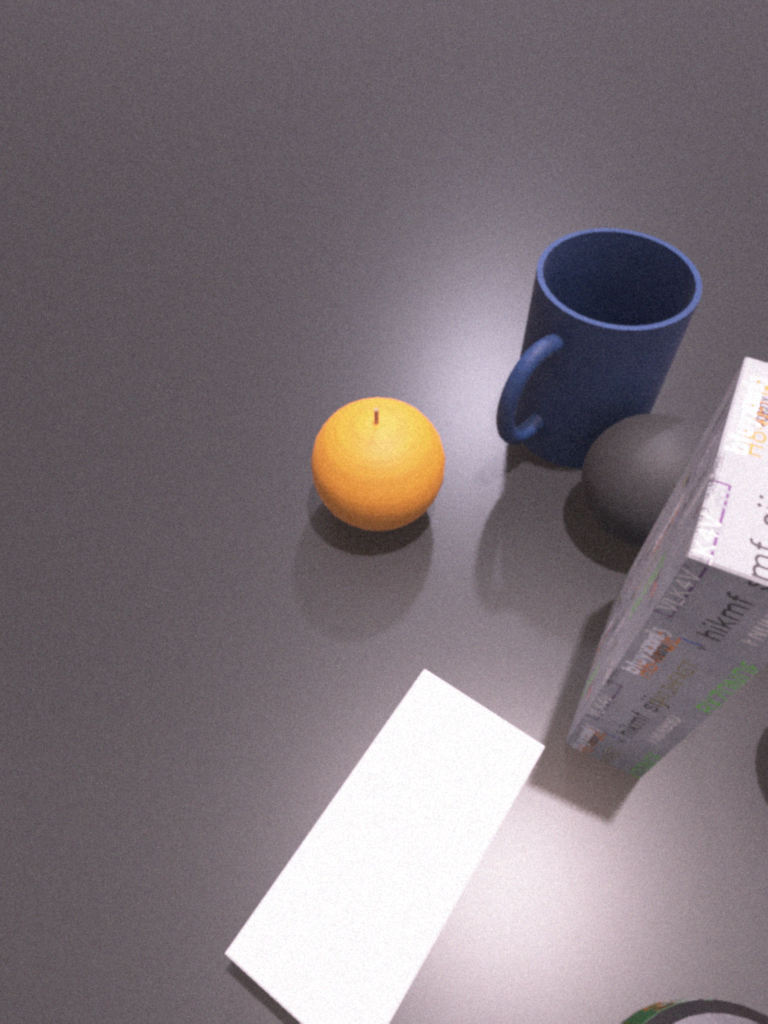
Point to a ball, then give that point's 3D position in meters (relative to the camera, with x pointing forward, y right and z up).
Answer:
[636,472], at (0.344, 0.124, 0.019)

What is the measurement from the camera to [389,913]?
265 mm

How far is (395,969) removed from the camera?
255mm

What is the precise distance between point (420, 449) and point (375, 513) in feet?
0.132

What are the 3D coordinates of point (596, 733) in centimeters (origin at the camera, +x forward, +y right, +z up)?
(30.5, 9.3, -9.6)

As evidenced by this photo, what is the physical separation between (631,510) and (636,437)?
0.037m

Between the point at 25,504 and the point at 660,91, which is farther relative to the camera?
the point at 660,91

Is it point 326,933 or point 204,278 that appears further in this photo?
point 204,278

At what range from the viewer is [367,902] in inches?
10.53

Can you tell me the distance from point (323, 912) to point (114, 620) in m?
0.186

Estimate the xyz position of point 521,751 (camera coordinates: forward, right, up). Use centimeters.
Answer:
(29.9, 5.9, -10.2)

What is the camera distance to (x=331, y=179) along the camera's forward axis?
612 millimetres

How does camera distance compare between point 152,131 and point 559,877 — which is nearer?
point 559,877

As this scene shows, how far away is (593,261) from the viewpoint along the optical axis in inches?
15.68

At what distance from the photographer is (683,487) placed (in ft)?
0.862

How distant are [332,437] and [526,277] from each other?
25.7cm

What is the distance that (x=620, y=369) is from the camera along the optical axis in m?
0.358

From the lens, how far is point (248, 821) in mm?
315
